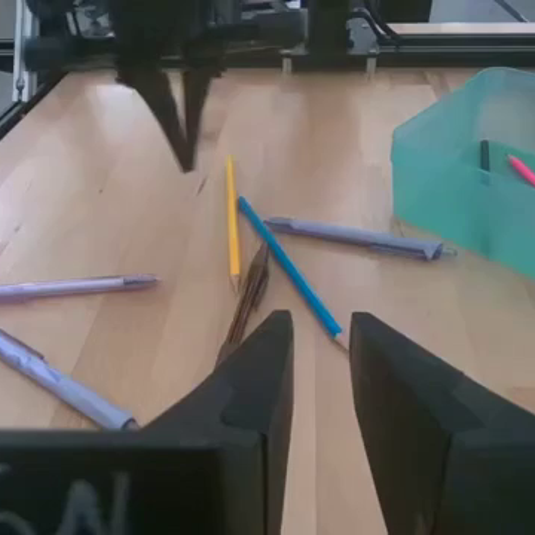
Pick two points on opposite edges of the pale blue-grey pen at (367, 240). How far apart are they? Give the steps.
Real size: about 14.3 cm
Edges: (266, 223), (455, 255)
Size in pixels = sqrt((455 - 266)^2 + (255 - 223)^2) = 192 px
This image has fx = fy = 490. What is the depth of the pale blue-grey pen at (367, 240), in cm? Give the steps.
Distance from the camera = focal length * real size / size in pixels = 490 * 14.3 / 192 = 36.5 cm
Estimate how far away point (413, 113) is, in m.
0.531
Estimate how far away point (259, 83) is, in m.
0.607
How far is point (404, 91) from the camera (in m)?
0.579
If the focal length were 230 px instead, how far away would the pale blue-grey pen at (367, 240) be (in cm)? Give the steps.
Distance from the camera = focal length * real size / size in pixels = 230 * 14.3 / 192 = 17.1 cm
